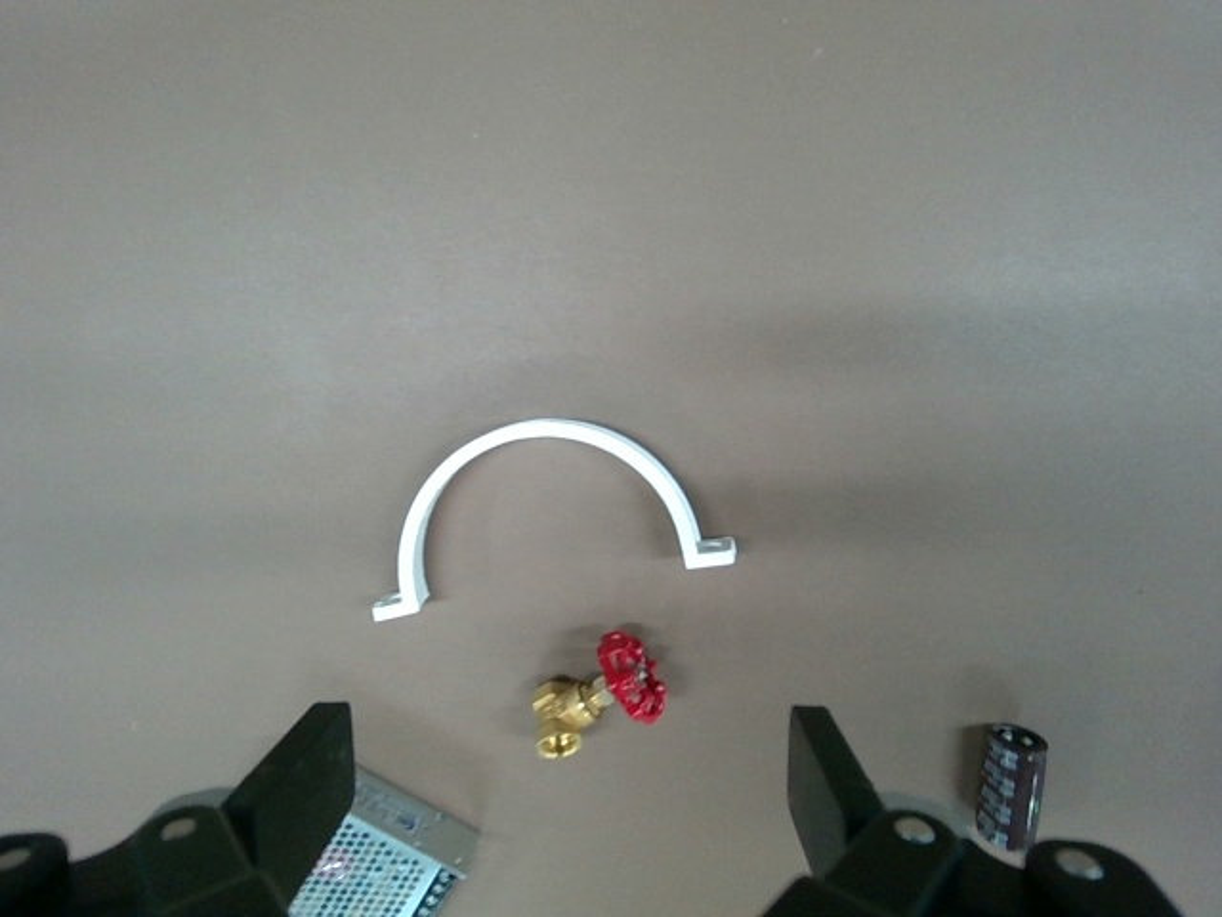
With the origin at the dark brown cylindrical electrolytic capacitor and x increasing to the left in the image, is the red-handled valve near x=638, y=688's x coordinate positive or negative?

positive

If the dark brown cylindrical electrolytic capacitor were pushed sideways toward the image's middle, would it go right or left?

left

